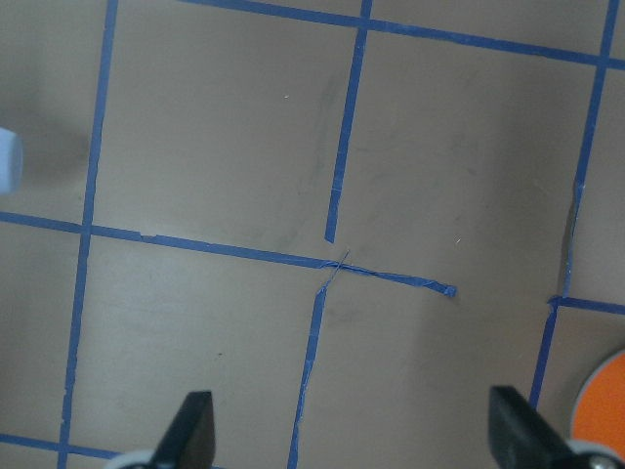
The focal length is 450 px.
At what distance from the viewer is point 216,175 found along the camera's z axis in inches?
17.82

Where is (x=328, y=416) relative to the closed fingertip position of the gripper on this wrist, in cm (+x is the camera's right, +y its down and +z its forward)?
(0.3, 13.1, 31.3)

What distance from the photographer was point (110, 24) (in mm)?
439

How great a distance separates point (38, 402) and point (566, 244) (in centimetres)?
57.0

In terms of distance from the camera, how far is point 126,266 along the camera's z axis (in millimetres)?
461

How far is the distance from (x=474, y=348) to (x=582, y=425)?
0.438ft

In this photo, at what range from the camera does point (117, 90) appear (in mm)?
446

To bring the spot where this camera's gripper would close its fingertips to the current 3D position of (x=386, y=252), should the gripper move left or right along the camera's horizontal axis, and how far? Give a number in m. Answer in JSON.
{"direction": "right", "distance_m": 0.061}

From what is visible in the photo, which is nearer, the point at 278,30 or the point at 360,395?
the point at 278,30

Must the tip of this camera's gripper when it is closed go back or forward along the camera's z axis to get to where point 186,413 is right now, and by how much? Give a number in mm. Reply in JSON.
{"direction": "back", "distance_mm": 31}

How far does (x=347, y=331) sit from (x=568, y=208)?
255 mm

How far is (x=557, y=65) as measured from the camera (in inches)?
17.35

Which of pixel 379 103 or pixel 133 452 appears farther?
pixel 133 452

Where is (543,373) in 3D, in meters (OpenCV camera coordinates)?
(0.238, 0.142, 0.468)

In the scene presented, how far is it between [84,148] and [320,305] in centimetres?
28.4

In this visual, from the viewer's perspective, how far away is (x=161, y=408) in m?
0.474

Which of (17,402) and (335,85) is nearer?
(335,85)

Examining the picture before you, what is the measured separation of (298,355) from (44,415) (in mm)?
277

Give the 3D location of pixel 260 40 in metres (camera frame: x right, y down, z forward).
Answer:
(-0.052, -0.190, 0.440)

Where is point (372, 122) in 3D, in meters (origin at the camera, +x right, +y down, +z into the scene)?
(0.058, -0.112, 0.447)

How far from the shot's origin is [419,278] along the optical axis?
46.1cm

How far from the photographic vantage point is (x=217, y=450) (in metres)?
0.478

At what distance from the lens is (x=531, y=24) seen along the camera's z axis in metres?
0.437

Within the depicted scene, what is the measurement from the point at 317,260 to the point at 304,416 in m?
0.165

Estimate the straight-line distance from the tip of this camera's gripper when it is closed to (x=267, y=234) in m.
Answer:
0.309
